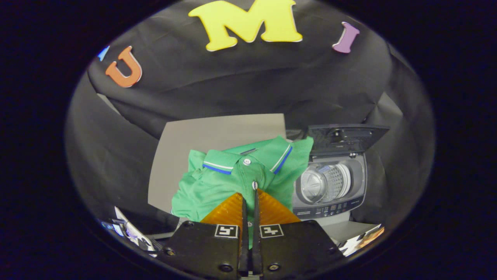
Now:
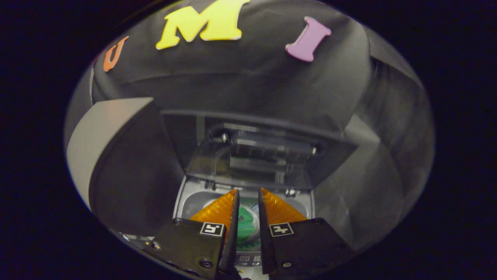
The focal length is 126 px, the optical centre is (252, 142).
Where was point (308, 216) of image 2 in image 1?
[362, 172]
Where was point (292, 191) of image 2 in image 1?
[353, 154]
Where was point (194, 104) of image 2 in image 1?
[262, 95]
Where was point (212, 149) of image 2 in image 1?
[327, 138]
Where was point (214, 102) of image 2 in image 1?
[280, 91]
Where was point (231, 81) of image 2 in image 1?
[294, 74]
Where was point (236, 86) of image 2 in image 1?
[298, 77]
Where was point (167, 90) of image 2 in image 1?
[230, 87]
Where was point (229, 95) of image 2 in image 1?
[292, 84]
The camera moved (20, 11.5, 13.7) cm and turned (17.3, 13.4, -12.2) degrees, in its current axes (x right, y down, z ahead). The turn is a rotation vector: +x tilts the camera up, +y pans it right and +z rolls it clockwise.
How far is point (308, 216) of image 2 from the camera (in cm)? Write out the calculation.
In image 1: (362, 172)
Lens distortion: too large to triangulate
Depth by eye ≈ 25.8 cm
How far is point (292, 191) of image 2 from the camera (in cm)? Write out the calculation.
In image 1: (353, 154)
Lens distortion: too large to triangulate
Depth by eye ≈ 31.4 cm
